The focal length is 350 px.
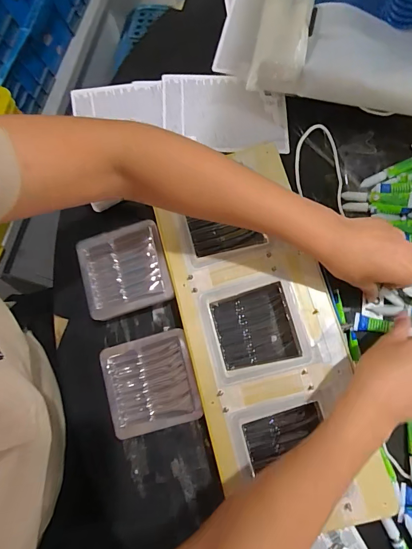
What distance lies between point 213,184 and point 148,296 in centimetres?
17.0

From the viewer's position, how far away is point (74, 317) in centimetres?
45.8

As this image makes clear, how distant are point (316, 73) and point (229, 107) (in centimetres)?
11.6

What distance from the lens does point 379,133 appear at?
463 mm

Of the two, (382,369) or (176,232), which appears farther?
(176,232)

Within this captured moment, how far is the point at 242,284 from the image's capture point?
1.328ft

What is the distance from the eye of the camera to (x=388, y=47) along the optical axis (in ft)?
1.265

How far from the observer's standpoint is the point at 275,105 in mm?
485

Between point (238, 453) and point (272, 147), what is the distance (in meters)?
0.355

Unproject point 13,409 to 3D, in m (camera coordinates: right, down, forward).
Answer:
(-0.154, 0.108, 0.280)

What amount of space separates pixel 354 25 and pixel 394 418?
0.411 meters

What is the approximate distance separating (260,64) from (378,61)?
13.1 centimetres

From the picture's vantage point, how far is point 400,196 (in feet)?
1.380

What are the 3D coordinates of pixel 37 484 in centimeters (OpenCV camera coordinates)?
(-14.1, 17.5, 29.1)

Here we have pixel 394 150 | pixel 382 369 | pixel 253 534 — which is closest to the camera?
pixel 253 534

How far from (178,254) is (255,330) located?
12.7cm

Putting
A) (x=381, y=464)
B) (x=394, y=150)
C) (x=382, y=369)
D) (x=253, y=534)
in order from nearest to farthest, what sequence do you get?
(x=253, y=534), (x=382, y=369), (x=381, y=464), (x=394, y=150)

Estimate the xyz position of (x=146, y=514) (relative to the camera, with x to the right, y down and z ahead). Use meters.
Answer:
(-0.068, 0.277, 0.404)

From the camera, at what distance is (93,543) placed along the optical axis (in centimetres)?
39.9

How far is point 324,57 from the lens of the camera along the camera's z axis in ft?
1.317

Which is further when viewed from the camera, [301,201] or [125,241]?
[125,241]

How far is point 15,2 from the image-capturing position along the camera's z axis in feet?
2.010

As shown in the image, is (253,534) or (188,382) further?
(188,382)
